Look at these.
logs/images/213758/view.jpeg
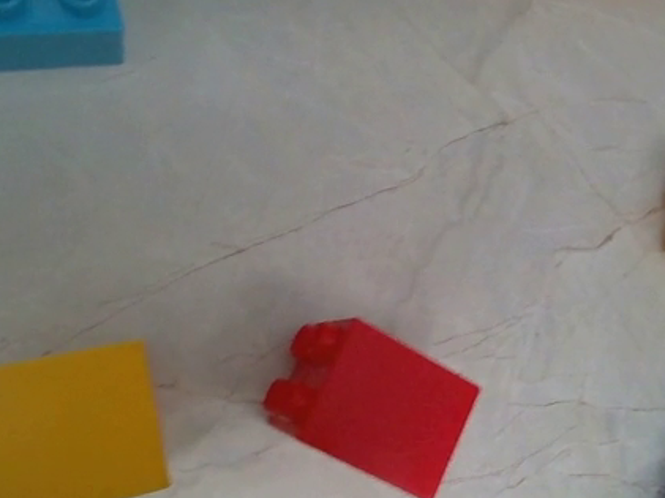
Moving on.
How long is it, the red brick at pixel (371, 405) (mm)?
Roughly 48 millimetres

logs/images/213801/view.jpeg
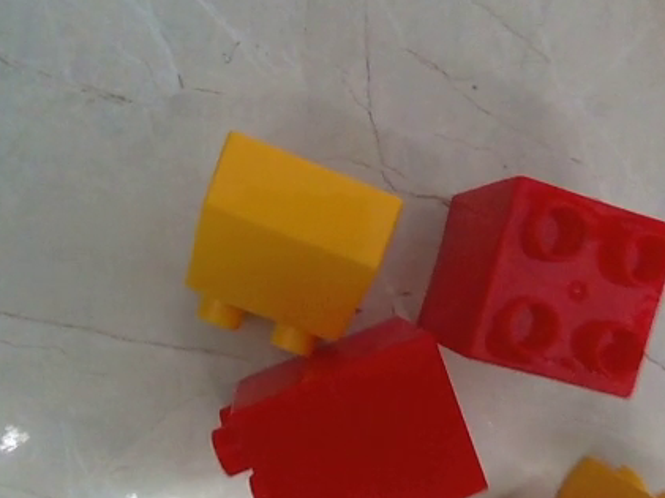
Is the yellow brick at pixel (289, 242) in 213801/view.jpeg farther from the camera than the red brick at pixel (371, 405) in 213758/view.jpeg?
No

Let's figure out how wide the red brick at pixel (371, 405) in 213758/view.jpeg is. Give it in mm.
Roughly 31 millimetres

